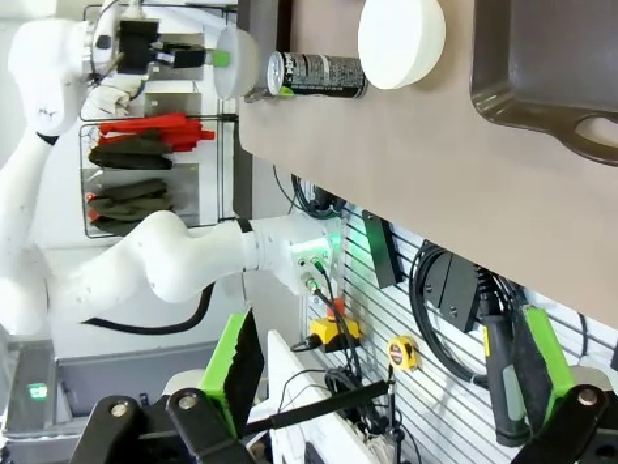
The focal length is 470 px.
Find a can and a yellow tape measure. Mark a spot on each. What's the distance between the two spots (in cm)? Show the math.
Can: pixel (293, 73), depth ≈ 51.8 cm
Yellow tape measure: pixel (404, 357), depth ≈ 77.6 cm
Gap in the image plane ≈ 44.0 cm
Depth gap = 77.6 - 51.8 = 25.8 cm
Straight-line distance = √(gap in the image plane² + depth gap²) = √(44.0² + 25.8²) = 51.0 cm
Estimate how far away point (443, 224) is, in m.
0.470
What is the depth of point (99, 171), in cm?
360.8
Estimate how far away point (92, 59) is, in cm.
57.8
